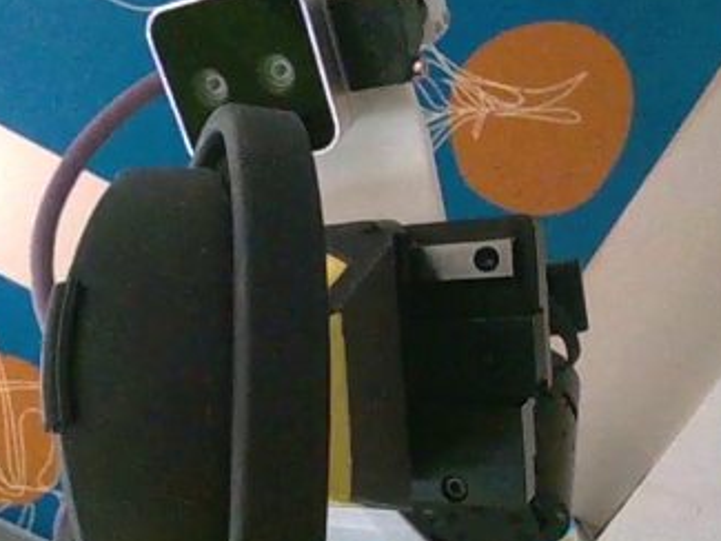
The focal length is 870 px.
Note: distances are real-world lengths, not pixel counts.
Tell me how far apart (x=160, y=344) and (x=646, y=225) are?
0.77 metres

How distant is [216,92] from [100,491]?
145 millimetres

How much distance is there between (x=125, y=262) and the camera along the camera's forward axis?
3.58 inches

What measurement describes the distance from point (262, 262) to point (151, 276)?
1.4 cm

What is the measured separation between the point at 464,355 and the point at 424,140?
0.182ft

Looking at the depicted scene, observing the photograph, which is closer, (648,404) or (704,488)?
(704,488)

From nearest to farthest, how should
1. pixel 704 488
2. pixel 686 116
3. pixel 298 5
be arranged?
pixel 298 5 → pixel 704 488 → pixel 686 116

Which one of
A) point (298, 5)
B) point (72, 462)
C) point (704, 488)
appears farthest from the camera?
point (704, 488)

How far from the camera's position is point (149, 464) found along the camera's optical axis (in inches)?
3.28

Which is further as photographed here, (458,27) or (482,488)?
(458,27)

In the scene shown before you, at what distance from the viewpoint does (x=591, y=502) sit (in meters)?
0.87

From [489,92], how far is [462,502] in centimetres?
60.2

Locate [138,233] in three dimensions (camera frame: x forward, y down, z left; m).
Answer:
(0.092, -0.004, 0.024)

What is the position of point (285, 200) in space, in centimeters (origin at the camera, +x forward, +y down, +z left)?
(8.7, -0.7, 0.8)

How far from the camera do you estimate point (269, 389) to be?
77mm

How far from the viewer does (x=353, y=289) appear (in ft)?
0.55

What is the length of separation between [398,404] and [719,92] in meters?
0.69

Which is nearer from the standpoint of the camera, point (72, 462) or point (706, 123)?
point (72, 462)

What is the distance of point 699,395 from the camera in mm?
857

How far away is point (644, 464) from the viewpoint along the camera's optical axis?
869 mm

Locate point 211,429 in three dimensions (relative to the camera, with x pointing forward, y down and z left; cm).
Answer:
(8.1, 1.5, 1.4)

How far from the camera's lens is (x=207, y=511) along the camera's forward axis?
8.1cm

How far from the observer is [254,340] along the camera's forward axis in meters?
0.08
